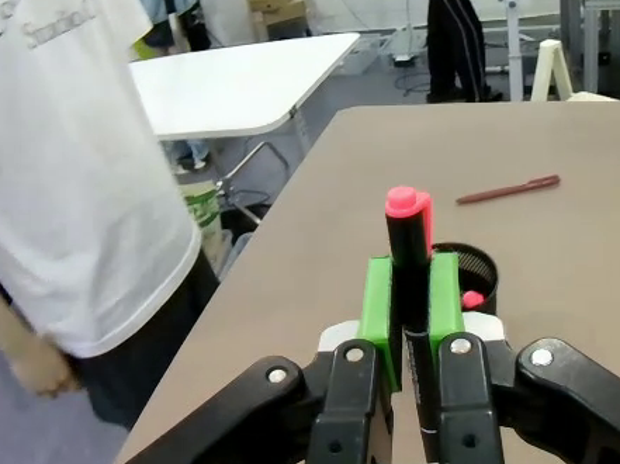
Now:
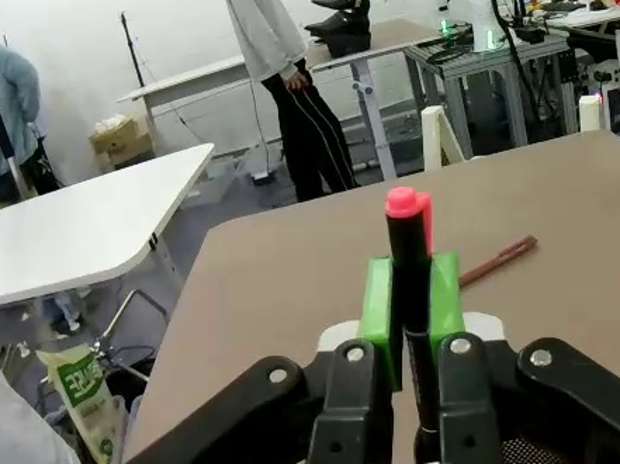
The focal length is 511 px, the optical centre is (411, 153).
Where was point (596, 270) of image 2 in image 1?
[588, 214]
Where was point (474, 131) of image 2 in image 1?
[607, 60]
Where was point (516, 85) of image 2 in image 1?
out of view
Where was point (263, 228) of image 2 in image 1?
[376, 119]
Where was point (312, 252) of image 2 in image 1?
[405, 146]
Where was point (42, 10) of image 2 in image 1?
out of view
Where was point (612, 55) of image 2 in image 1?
out of view
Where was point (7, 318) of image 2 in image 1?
hidden
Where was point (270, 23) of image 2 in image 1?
out of view
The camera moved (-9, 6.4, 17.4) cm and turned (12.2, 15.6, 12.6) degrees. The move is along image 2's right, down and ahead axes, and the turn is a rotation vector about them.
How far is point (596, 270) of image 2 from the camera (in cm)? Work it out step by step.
Same point in image 1: (588, 214)
Lens distortion: too large to triangulate
Depth ≈ 43.0 cm
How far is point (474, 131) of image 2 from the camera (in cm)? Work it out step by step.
Same point in image 1: (607, 60)
Lens distortion: too large to triangulate
Depth ≈ 293.6 cm
